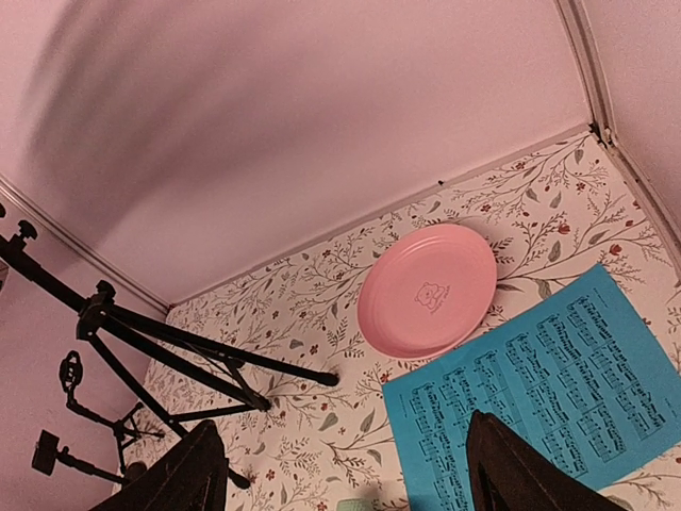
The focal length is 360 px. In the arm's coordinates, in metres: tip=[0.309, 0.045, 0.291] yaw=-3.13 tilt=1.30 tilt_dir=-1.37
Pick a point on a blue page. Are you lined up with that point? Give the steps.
Blue page: pixel (572, 373)
Spot straight below the gripper: (524, 490)
Offset right in the picture ≈ 0.075 m
Offset up in the picture ≈ 0.095 m
Picture right, in the arm's axes = (cos(yaw), sin(yaw)) = (cos(-3.13), sin(-3.13)) = (-1.000, -0.012)
Picture up, in the arm's axes = (-sin(yaw), cos(yaw)) = (0.012, -1.000)
Move = offset right · picture right + offset up · picture up = 0.075 · (-1.000, -0.012) + 0.095 · (0.012, -1.000) = (-0.074, -0.096) m
New position = tip + move = (0.309, 0.045) + (-0.074, -0.096) = (0.235, -0.051) m
Distance to move = √((-0.074)² + (-0.096)²) = 0.121 m
Lined up (within 0.02 m)? 0.121 ≥ 0.02, so no
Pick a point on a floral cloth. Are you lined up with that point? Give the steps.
Floral cloth: pixel (557, 212)
Spot straight below the gripper: (524, 490)
Offset right in the picture ≈ 0.142 m
Offset up in the picture ≈ 0.296 m
Picture right, in the arm's axes = (cos(yaw), sin(yaw)) = (cos(-3.13), sin(-3.13)) = (-1.000, -0.012)
Picture up, in the arm's axes = (-sin(yaw), cos(yaw)) = (0.012, -1.000)
Move = offset right · picture right + offset up · picture up = 0.142 · (-1.000, -0.012) + 0.296 · (0.012, -1.000) = (-0.138, -0.298) m
New position = tip + move = (0.309, 0.045) + (-0.138, -0.298) = (0.171, -0.253) m
Distance to move = √((-0.138)² + (-0.298)²) = 0.328 m
Lined up (within 0.02 m)? 0.328 ≥ 0.02, so no
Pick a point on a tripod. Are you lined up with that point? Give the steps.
Tripod: pixel (98, 311)
Spot straight below the gripper: (524, 490)
Offset right in the picture ≈ -0.322 m
Offset up in the picture ≈ 0.170 m
Picture right, in the arm's axes = (cos(yaw), sin(yaw)) = (cos(-3.13), sin(-3.13)) = (-1.000, -0.012)
Picture up, in the arm's axes = (-sin(yaw), cos(yaw)) = (0.012, -1.000)
Move = offset right · picture right + offset up · picture up = -0.322 · (-1.000, -0.012) + 0.170 · (0.012, -1.000) = (0.324, -0.166) m
New position = tip + move = (0.309, 0.045) + (0.324, -0.166) = (0.633, -0.121) m
Distance to move = √(0.324² + (-0.166)²) = 0.364 m
Lined up (within 0.02 m)? 0.364 ≥ 0.02, so no
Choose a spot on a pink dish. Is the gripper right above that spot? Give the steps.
Pink dish: pixel (427, 293)
Spot straight below the gripper: (524, 490)
Offset right in the picture ≈ -0.058 m
Offset up in the picture ≈ 0.266 m
Picture right, in the arm's axes = (cos(yaw), sin(yaw)) = (cos(-3.13), sin(-3.13)) = (-1.000, -0.012)
Picture up, in the arm's axes = (-sin(yaw), cos(yaw)) = (0.012, -1.000)
Move = offset right · picture right + offset up · picture up = -0.058 · (-1.000, -0.012) + 0.266 · (0.012, -1.000) = (0.061, -0.265) m
New position = tip + move = (0.309, 0.045) + (0.061, -0.265) = (0.370, -0.220) m
Distance to move = √(0.061² + (-0.265)²) = 0.272 m
Lined up (within 0.02 m)? 0.272 ≥ 0.02, so no
